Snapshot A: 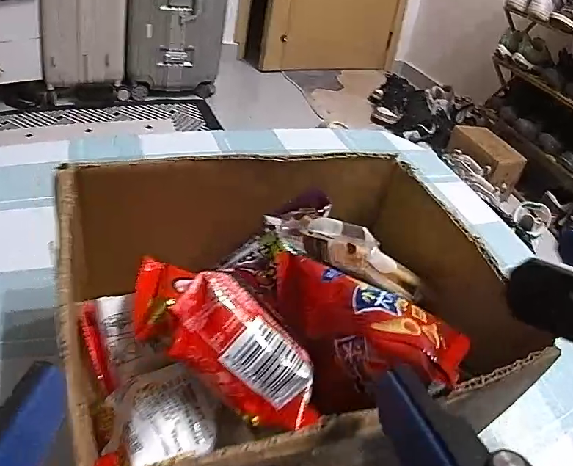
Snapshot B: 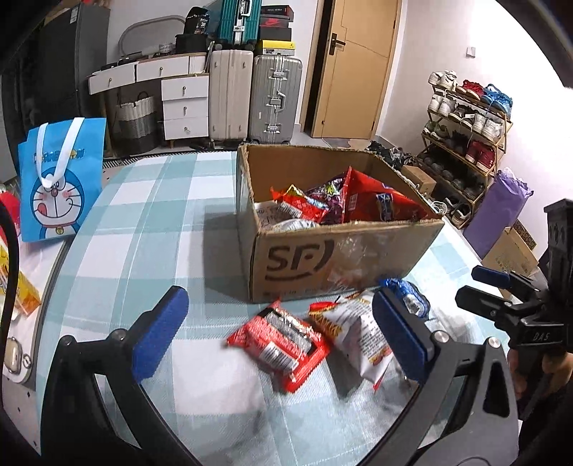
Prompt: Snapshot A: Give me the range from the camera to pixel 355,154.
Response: about 24 centimetres

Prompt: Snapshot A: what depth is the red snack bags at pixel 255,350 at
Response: about 15 centimetres

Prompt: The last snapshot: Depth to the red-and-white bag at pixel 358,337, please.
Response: about 15 centimetres

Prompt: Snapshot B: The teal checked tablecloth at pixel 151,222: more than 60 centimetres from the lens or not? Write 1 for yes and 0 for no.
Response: 0

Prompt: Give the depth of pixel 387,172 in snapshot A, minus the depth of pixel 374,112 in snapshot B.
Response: -202 centimetres

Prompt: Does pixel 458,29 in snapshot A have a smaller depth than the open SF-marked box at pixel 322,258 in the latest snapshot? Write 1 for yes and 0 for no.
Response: 0

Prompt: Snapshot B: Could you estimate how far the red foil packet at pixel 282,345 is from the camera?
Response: about 16 centimetres

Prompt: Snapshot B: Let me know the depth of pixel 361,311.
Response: about 17 centimetres

